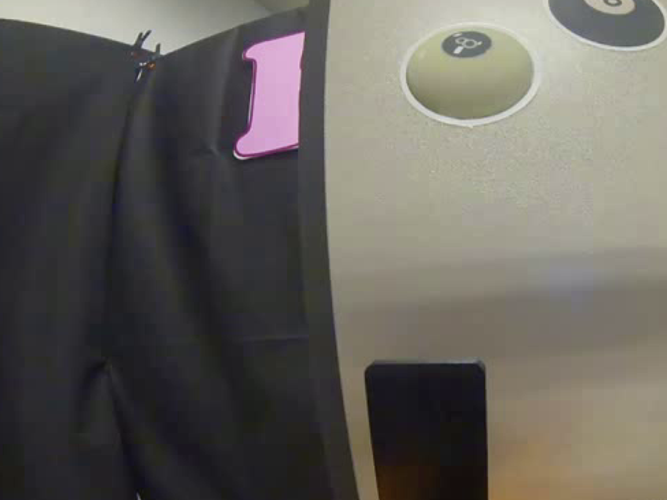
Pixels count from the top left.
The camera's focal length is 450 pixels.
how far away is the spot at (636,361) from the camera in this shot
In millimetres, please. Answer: approximately 103 millimetres
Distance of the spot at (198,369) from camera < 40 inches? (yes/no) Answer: yes
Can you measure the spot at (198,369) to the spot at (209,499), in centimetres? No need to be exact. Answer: approximately 25 centimetres
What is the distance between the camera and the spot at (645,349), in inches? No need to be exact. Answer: approximately 4 inches
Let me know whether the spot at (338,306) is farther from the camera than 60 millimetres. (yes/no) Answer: yes
